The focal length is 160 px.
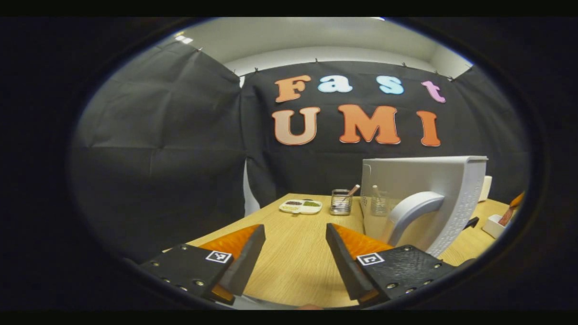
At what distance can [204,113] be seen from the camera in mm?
822

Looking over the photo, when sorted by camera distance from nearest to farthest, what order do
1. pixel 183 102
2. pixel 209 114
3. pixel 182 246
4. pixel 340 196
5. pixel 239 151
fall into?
pixel 182 246 < pixel 340 196 < pixel 183 102 < pixel 209 114 < pixel 239 151

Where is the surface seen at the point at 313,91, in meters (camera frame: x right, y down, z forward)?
(0.174, -0.601, 1.012)

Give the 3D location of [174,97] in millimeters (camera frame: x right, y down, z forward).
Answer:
(-642, -414, 601)

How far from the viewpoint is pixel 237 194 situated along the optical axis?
3.363 ft

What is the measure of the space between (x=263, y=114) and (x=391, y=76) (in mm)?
1107

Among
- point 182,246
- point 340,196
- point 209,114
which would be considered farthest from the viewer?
point 209,114

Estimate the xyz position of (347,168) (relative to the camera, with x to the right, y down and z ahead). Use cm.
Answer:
(35.6, 4.2, 88.0)

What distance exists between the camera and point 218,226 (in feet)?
2.691

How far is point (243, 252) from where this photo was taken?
0.086 meters

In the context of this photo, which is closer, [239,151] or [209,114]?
[209,114]

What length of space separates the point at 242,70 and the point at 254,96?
0.755 meters

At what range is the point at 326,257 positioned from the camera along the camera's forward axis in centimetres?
25.2

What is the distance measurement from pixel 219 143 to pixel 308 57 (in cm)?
143.8

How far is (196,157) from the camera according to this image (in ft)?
2.396

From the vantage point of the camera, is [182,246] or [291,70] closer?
[182,246]

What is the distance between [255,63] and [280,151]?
4.819 ft

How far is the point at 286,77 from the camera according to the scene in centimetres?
116.6

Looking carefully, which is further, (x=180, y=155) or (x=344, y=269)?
(x=180, y=155)

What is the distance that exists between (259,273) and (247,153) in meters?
1.005

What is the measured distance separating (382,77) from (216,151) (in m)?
1.361

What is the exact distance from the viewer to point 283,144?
39.79 inches

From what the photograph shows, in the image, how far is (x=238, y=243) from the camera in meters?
0.099
